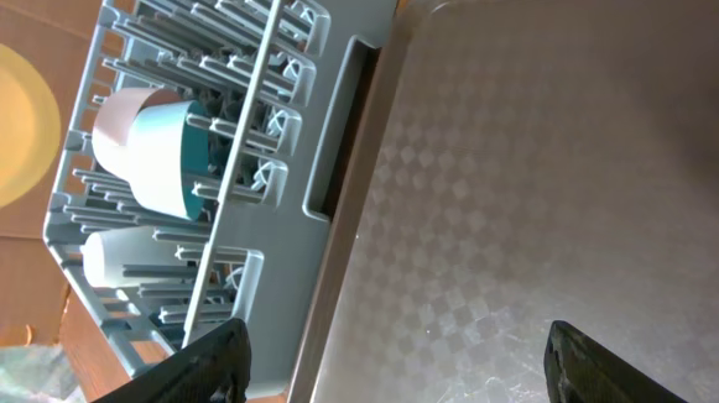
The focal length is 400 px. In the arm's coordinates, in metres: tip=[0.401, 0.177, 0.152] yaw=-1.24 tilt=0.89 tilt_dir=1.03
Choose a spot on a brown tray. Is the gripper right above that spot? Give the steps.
Brown tray: at (571, 193)
Where the gripper would land: (575, 321)
Error right in the picture: about 0.004 m
Error up in the picture: about 0.070 m
Picture right, in the arm's axes = (cos(yaw), sin(yaw)) = (cos(-1.24), sin(-1.24)) = (0.325, -0.946)
Picture up, in the arm's axes = (-sin(yaw), cos(yaw)) = (0.946, 0.325)
Move = error right * picture right + error up * picture up = 0.004 * (0.325, -0.946) + 0.070 * (0.946, 0.325) = (0.068, 0.019) m
Target = tip + move = (0.401, 0.177) + (0.068, 0.019) = (0.469, 0.196) m
Distance to move = sqrt(0.068^2 + 0.019^2) = 0.071 m
Lined up (within 0.02 m)? 0.071 >= 0.02, so no
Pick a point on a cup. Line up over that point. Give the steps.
Cup: at (166, 144)
Where the gripper would land: (575, 321)
Error right in the picture: about -0.293 m
Error up in the picture: about 0.139 m
Picture right, in the arm's axes = (cos(yaw), sin(yaw)) = (cos(-1.24), sin(-1.24)) = (0.325, -0.946)
Picture up, in the arm's axes = (-sin(yaw), cos(yaw)) = (0.946, 0.325)
Move = error right * picture right + error up * picture up = -0.293 * (0.325, -0.946) + 0.139 * (0.946, 0.325) = (0.036, 0.322) m
Target = tip + move = (0.401, 0.177) + (0.036, 0.322) = (0.437, 0.499) m
Distance to move = sqrt(0.036^2 + 0.322^2) = 0.324 m
Lined up already (within 0.02 m)? 0.324 >= 0.02, so no
